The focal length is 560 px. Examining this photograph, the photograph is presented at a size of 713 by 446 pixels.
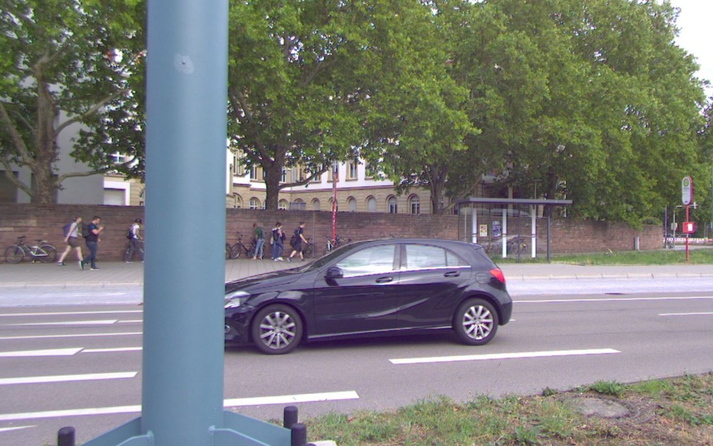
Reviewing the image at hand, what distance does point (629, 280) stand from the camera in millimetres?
17511

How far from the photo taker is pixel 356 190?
6275 cm

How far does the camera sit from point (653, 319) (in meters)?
9.30

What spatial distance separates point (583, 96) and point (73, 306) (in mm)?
27474

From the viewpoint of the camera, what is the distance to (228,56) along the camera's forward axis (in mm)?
2188

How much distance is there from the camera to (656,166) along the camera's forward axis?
45111 mm

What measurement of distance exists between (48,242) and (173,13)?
2250 cm

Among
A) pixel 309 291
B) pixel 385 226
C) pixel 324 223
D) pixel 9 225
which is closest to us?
pixel 309 291

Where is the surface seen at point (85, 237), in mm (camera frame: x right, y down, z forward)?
(-9046, 460, 19040)

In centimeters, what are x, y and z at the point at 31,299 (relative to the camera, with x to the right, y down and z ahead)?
(-747, 169, 1321)

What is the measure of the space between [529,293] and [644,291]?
8.47 metres

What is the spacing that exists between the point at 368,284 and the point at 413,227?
928 inches

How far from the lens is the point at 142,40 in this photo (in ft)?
7.26

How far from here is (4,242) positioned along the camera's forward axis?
848 inches

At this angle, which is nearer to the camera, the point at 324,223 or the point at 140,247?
the point at 140,247

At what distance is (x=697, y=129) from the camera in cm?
4539

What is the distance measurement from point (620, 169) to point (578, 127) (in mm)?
15365

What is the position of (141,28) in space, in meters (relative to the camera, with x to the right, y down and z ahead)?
(-0.84, -0.74, 2.22)

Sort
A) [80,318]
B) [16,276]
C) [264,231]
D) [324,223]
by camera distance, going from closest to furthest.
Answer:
[80,318], [16,276], [264,231], [324,223]

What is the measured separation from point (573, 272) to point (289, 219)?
523 inches

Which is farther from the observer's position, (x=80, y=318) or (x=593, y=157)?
(x=593, y=157)

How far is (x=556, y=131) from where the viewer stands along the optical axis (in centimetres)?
2977

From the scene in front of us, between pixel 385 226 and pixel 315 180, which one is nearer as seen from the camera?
pixel 385 226
